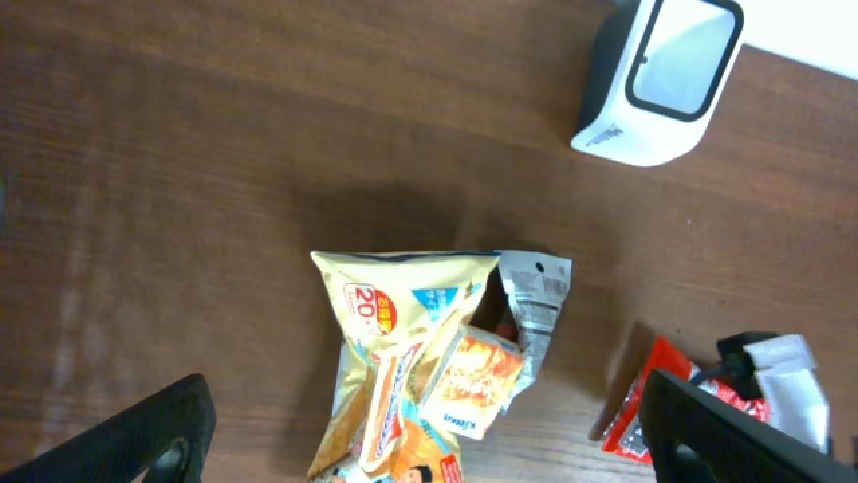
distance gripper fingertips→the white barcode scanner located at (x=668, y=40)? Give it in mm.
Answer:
329 mm
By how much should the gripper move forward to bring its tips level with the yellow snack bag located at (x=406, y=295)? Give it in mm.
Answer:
170 mm
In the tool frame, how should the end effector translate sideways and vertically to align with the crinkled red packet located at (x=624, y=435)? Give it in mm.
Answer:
right: 172 mm, down: 250 mm
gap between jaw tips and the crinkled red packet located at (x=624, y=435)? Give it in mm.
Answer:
363 mm
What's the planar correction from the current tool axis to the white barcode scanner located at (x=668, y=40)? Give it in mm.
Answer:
right: 172 mm, up: 66 mm
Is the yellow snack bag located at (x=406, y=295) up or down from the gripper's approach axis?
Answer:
down
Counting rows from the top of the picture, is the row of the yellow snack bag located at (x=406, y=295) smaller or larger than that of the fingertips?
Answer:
smaller
